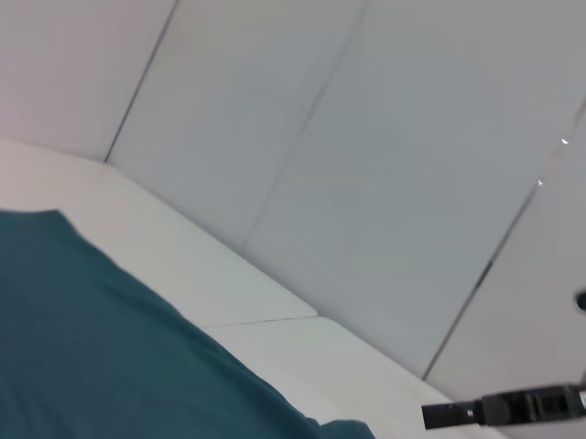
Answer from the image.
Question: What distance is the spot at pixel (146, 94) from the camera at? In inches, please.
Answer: Roughly 44.8in from the viewpoint.

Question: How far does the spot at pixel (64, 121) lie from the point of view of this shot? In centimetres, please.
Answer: The spot at pixel (64, 121) sits about 104.7cm away.

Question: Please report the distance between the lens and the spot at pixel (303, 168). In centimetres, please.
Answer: Somewhere near 95.8cm.

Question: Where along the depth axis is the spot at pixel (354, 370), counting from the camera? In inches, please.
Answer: It's 28.7in away.

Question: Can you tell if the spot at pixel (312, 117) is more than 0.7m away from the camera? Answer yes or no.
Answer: yes

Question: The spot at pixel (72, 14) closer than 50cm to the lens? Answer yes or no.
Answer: no

